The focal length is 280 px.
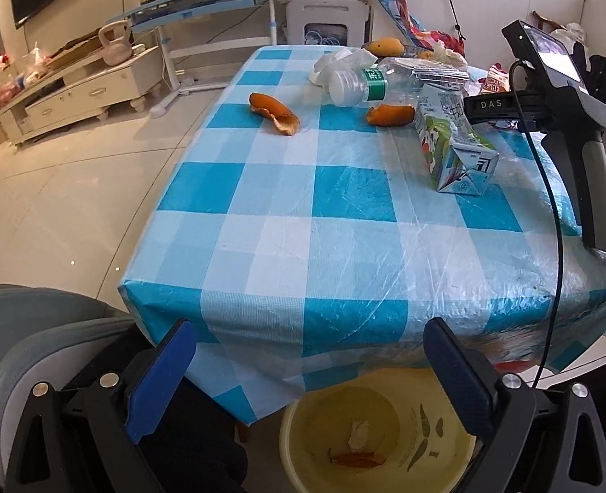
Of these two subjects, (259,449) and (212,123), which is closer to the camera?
(212,123)

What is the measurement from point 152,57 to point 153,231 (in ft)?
4.699

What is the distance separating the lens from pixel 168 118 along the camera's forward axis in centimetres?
109.2

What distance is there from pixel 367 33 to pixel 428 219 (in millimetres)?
1233

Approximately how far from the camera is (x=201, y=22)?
3.445 ft

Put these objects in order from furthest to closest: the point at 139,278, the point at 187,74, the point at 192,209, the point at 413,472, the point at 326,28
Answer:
the point at 187,74 → the point at 326,28 → the point at 413,472 → the point at 192,209 → the point at 139,278

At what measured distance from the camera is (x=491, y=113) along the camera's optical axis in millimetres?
184

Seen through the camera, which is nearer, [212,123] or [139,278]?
[139,278]

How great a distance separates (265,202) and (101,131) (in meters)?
1.497

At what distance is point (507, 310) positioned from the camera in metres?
0.136

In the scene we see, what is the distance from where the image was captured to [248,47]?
1.134 m

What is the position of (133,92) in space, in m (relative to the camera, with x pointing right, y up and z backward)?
(-0.828, 0.738, -1.047)

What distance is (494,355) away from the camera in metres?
0.173

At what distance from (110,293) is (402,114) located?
74.3 centimetres

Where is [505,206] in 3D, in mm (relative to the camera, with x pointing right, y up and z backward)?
(163, 31, -184)

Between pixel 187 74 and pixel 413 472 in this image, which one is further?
pixel 187 74

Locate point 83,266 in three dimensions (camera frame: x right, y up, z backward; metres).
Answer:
(-0.649, -0.063, -0.652)

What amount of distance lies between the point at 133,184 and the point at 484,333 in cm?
102.1

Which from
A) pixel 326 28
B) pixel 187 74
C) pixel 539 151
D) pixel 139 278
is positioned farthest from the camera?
pixel 187 74

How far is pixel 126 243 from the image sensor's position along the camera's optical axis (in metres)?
0.697

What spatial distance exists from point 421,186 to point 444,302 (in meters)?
0.093

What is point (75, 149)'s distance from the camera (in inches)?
41.02

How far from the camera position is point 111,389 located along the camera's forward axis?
0.209 ft
